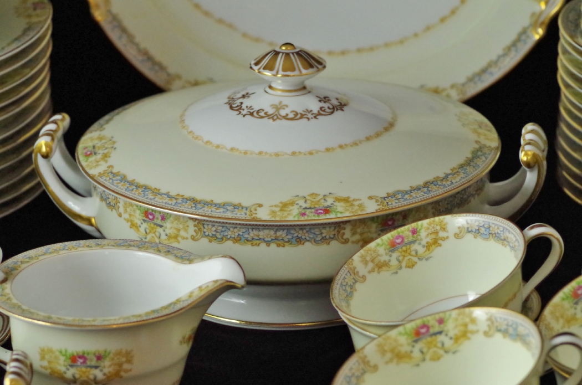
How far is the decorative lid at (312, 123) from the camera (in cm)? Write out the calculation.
Edges: (78, 162), (488, 122)
True span: about 22.3 cm
Span in the image = sqrt((488 - 78)^2 + (162 - 122)^2) = 412 px
Focal length: about 2410 px
Depth = focal length * true span / span in the image = 2410 * 22.3 / 412 = 130.4 cm
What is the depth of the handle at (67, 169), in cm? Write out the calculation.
Edges: (55, 114), (96, 237)
True span: about 7.2 cm
Span in the image = sqrt((96 - 55)^2 + (237 - 114)^2) = 130 px
Depth = focal length * true span / span in the image = 2410 * 7.2 / 130 = 133.5 cm
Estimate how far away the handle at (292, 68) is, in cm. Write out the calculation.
Edges: (249, 66), (326, 66)
True span: about 4.1 cm
Span in the image = 326 - 249 = 77 px
Depth = focal length * true span / span in the image = 2410 * 4.1 / 77 = 128.3 cm
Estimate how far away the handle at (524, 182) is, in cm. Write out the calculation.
Edges: (539, 125), (483, 213)
True span: about 5.6 cm
Span in the image = sqrt((539 - 483)^2 + (213 - 125)^2) = 104 px
Depth = focal length * true span / span in the image = 2410 * 5.6 / 104 = 129.8 cm
